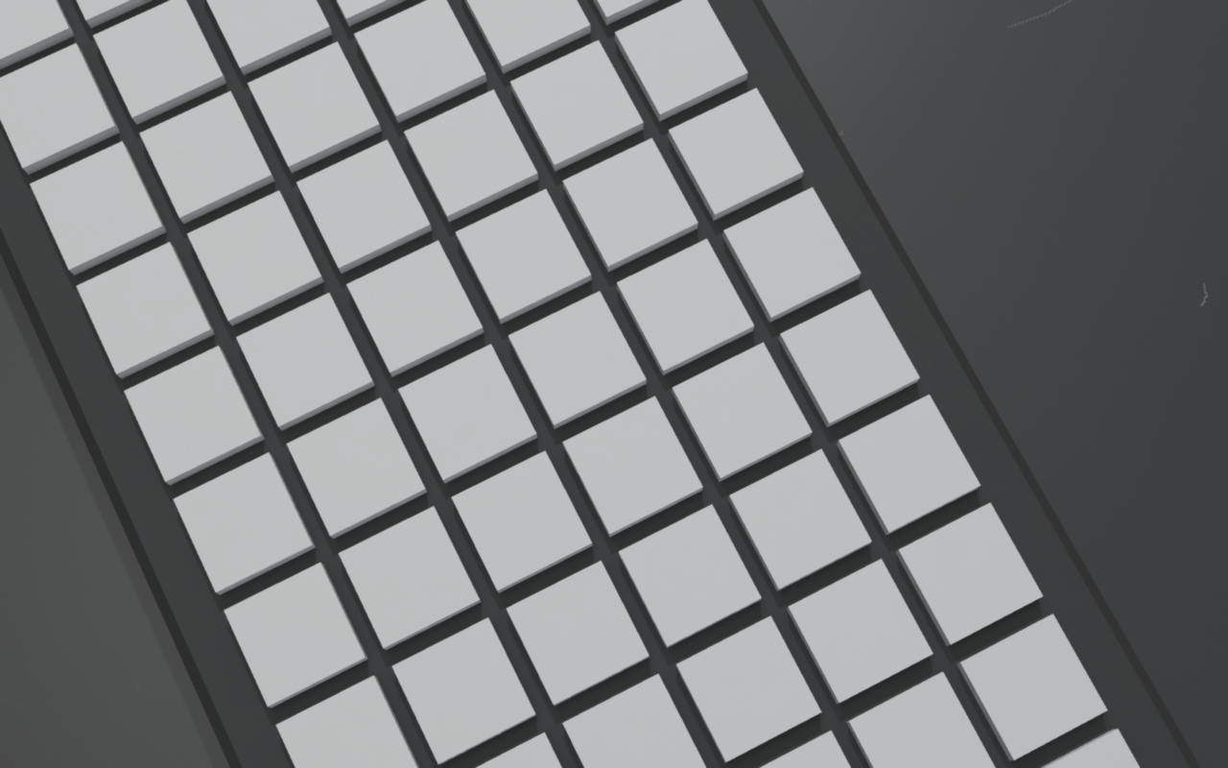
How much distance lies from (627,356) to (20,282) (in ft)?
0.321

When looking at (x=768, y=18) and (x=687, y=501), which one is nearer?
(x=687, y=501)

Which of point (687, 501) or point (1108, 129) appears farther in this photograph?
point (1108, 129)

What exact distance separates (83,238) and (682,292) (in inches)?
3.74

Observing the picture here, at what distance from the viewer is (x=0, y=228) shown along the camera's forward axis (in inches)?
11.10

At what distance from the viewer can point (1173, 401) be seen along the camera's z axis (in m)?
0.290

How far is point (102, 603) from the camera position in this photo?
282 mm

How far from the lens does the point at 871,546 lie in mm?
270

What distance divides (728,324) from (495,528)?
0.158 ft

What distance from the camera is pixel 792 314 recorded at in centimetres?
27.9

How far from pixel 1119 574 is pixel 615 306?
3.61 inches

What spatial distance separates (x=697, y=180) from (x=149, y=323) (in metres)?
0.089

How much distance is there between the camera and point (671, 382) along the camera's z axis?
0.276m

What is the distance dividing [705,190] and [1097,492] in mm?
80

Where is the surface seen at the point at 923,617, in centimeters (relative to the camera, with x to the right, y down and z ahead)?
(4.7, 3.6, 26.7)

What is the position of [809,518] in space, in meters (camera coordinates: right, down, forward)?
(0.030, 0.021, 0.268)

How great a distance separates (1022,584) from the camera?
266 mm

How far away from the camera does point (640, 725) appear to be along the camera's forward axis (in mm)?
261

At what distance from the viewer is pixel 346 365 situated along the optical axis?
0.274 m

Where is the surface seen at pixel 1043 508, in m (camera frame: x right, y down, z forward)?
(0.066, 0.019, 0.272)
